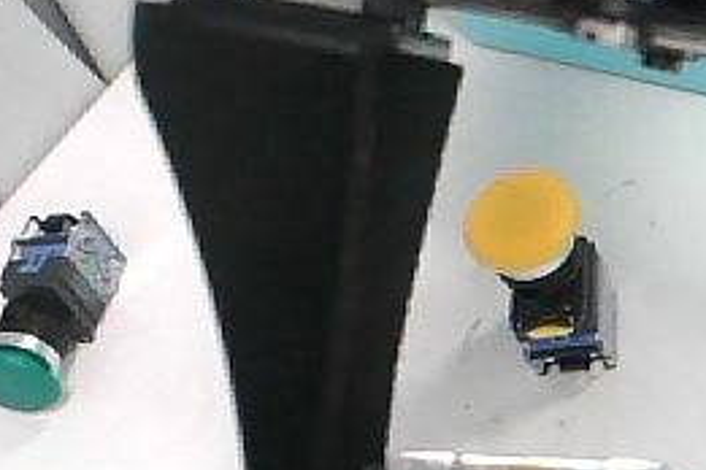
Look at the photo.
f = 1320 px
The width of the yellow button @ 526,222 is 36 millimeters.
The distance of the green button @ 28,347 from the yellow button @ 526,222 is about 208 millimeters.
